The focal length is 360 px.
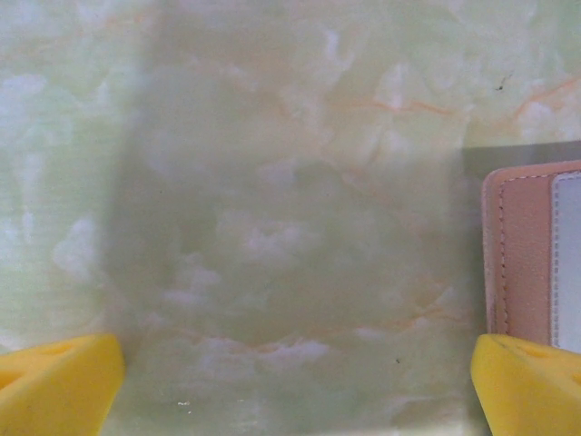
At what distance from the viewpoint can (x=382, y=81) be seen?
94 mm

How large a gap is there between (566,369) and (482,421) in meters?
0.044

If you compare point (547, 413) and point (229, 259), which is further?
point (229, 259)

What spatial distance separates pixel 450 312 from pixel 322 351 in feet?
0.123

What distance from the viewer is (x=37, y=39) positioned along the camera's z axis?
0.289 ft

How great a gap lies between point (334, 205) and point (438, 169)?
0.099ft

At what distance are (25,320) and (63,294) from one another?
0.012 meters

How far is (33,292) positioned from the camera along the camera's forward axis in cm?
9.2

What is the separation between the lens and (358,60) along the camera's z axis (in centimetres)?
9.3

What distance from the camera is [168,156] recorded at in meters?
0.092

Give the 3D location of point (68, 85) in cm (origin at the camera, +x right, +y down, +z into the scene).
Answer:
(-5.6, -3.3, 8.9)

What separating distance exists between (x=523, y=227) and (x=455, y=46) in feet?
0.167

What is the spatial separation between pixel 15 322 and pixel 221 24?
94 millimetres

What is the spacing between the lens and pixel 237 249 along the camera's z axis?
3.72 inches

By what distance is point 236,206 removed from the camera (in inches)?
3.69

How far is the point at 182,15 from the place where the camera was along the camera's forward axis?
90 millimetres

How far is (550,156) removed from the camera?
0.322 feet

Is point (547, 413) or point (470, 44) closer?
point (547, 413)

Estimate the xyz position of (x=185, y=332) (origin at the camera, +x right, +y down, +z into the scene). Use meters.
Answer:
(-0.028, 0.031, 0.095)

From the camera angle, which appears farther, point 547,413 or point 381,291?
point 381,291

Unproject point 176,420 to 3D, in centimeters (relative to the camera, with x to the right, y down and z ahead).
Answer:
(-3.1, 5.5, 9.6)
